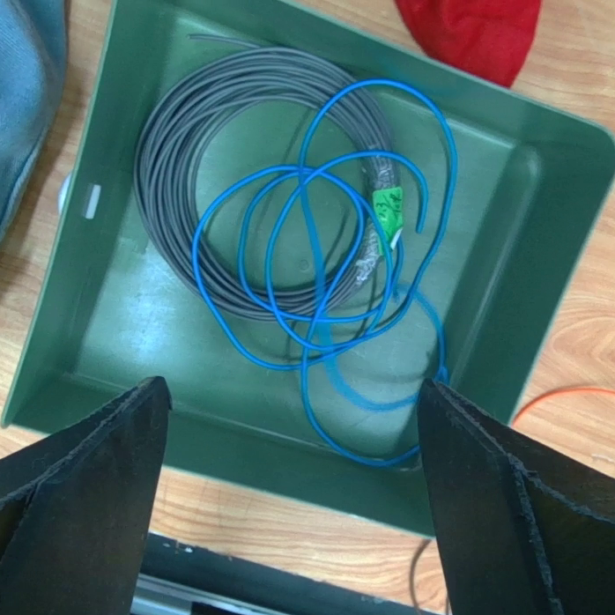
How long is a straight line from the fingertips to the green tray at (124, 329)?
15.5 cm away.
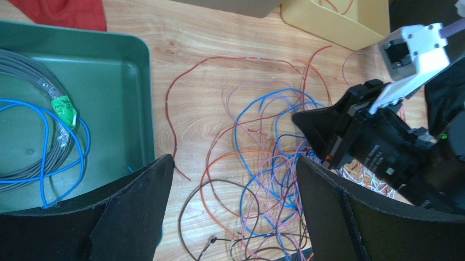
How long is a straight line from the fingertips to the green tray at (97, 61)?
18.7 cm away.
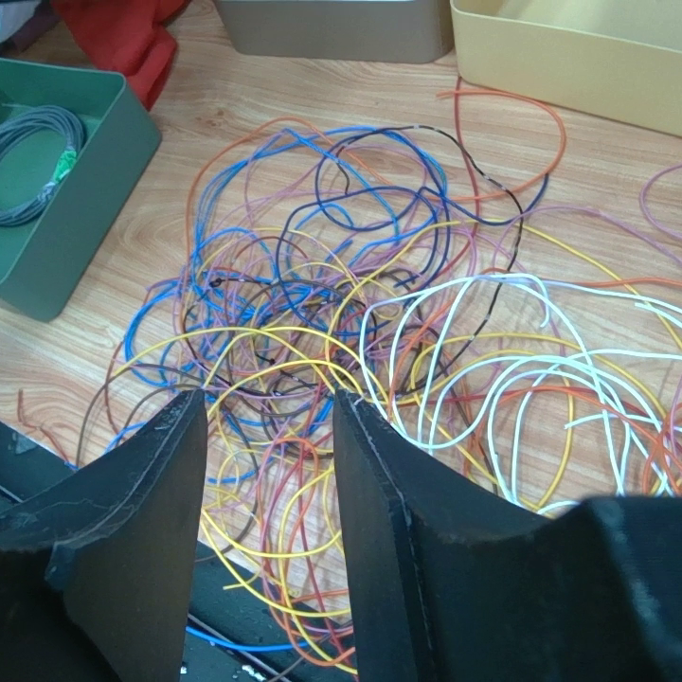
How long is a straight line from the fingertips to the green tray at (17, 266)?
30.2 cm away.
